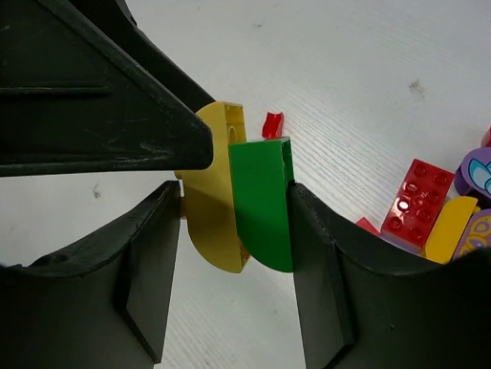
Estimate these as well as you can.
For a two-finger grasp, how wide is the green brick?
To fit around the green brick, the fingers should spread 1.8 centimetres.
depth of the green brick
In camera coordinates, the green brick has a depth of 13.3 centimetres.
how long is the green brick
Judging from the image, the green brick is about 4.6 centimetres long.
